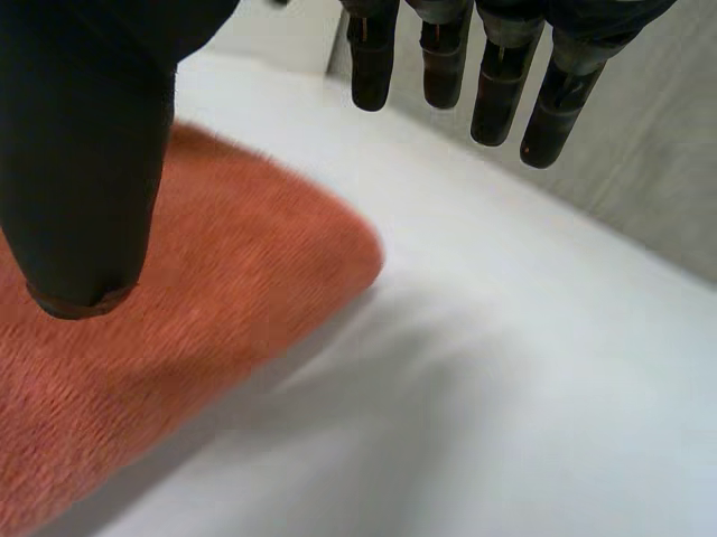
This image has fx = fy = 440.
1. What's the camera's distance to point (450,185)?
Depth: 51.3 cm.
2. Of point (382,151) and point (397,257), which lies nearer to the camera?
I'd say point (397,257).
3. depth check: point (553,222) beyond point (369,209)?
Yep.
